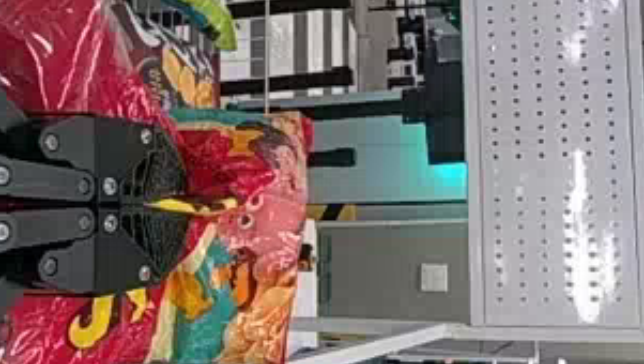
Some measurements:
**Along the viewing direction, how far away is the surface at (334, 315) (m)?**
Approximately 2.15 metres.

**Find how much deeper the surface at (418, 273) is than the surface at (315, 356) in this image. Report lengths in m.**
Approximately 1.67 metres.

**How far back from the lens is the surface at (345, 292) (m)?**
Approximately 2.14 metres.

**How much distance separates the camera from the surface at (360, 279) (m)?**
Approximately 2.13 metres.

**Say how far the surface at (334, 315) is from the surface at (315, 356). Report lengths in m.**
Approximately 1.83 metres.

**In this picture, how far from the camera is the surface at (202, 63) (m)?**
Approximately 0.53 metres.

